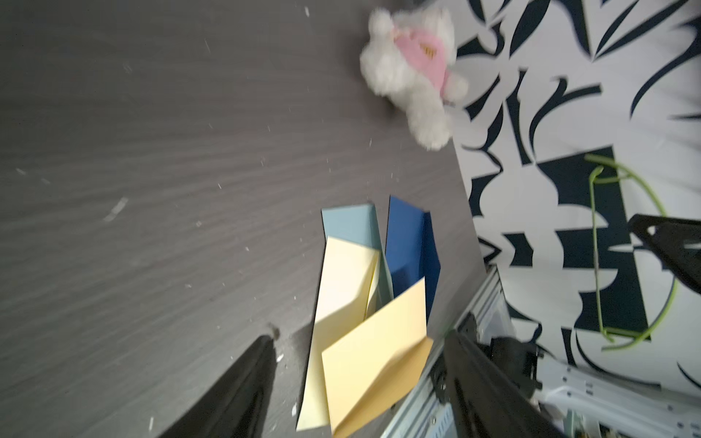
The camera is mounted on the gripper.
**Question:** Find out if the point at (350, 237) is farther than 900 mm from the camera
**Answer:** no

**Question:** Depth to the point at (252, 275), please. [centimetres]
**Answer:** ~27.3 cm

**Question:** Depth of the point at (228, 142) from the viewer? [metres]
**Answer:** ~0.274 m

